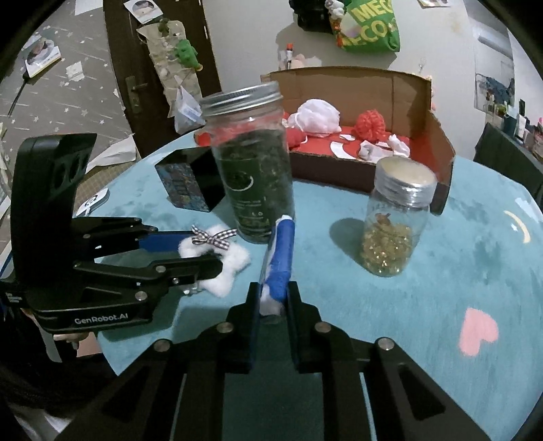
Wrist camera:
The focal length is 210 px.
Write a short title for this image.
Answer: Robot Gripper at a Craft Table
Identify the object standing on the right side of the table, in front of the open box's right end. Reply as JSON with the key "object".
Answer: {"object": "small glass jar with a silver lid"}
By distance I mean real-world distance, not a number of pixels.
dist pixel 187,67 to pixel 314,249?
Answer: 152 centimeters.
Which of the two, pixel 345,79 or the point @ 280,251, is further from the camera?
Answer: Pixel 345,79.
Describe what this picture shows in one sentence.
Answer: A black robotic gripper reaches over a worn blue-green table holding two lidded glass jars, a white star-shaped ornament with a checked bow, and an open box of red and white items.
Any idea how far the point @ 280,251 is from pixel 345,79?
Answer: 40 centimeters.
